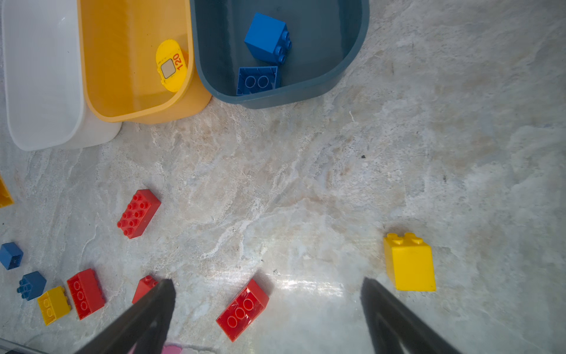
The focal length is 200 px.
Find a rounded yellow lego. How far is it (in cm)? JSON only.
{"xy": [169, 55], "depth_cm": 24.9}
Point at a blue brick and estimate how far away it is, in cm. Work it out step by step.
Location: (268, 42)
Edge pixels: (247, 32), (290, 48)
Apparent size = sqrt((290 - 247)^2 + (48 - 32)^2) = 46 px
True size: about 5.1 cm
Depth = focal length * true size / apparent size = 200 * 5.1 / 46 = 22.2 cm
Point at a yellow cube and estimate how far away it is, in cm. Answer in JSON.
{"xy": [407, 251], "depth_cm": 18.2}
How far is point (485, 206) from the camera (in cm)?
19.1
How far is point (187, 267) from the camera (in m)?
0.287
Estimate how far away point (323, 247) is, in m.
0.234
